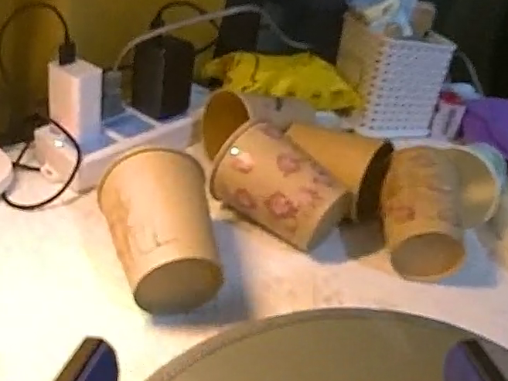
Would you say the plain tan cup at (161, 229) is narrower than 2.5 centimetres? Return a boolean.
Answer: false
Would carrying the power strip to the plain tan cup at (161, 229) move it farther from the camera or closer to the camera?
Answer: closer
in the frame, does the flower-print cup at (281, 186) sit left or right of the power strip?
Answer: right
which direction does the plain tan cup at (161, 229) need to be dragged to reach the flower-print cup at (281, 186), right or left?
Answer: right
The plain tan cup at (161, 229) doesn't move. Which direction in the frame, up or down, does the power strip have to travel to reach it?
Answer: down
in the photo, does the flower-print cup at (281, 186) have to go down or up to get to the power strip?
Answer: up
